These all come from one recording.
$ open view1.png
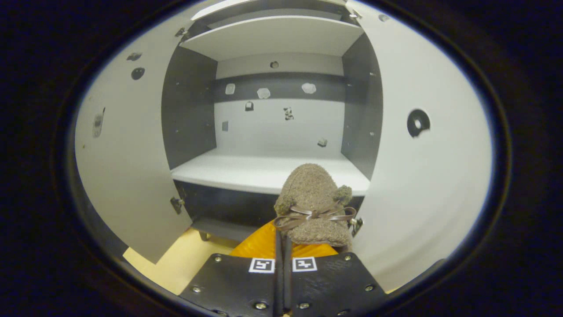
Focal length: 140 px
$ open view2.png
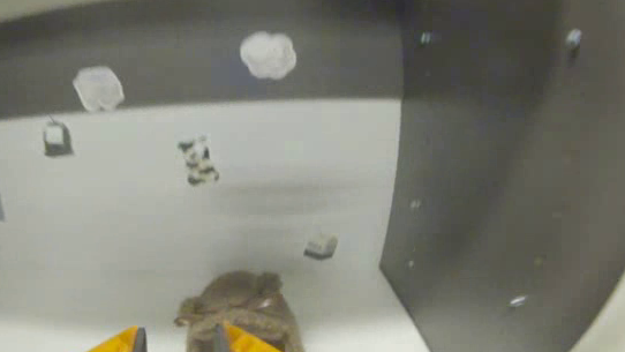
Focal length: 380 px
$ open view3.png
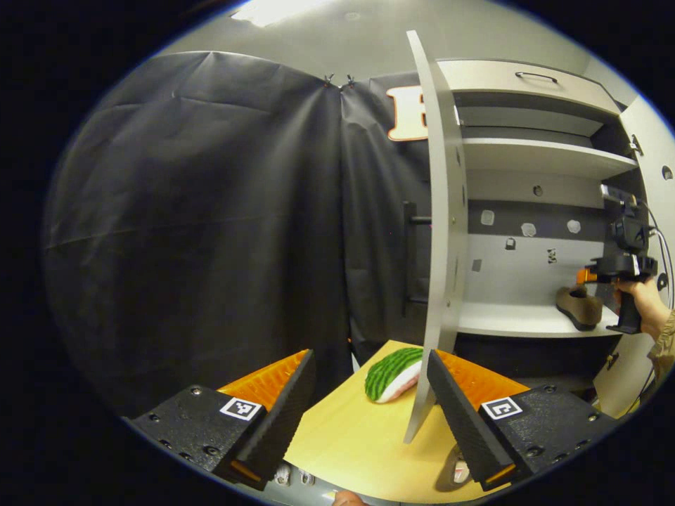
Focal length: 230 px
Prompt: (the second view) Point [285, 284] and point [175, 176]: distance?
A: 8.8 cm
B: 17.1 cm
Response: B: 17.1 cm

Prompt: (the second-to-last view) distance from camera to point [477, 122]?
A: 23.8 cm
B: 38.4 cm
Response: A: 23.8 cm

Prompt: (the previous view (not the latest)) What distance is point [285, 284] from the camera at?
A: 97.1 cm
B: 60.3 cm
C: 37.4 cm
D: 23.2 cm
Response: C: 37.4 cm

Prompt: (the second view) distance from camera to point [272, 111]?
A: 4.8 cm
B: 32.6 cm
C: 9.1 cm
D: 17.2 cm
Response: B: 32.6 cm

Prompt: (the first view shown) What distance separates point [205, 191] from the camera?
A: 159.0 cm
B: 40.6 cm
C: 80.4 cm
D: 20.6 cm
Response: B: 40.6 cm

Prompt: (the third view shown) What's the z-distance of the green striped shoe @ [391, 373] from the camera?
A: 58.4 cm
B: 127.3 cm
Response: A: 58.4 cm

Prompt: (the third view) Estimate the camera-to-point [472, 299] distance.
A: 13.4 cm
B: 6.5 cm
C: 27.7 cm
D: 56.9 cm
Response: D: 56.9 cm

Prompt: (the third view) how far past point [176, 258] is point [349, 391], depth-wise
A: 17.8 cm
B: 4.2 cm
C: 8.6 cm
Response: A: 17.8 cm

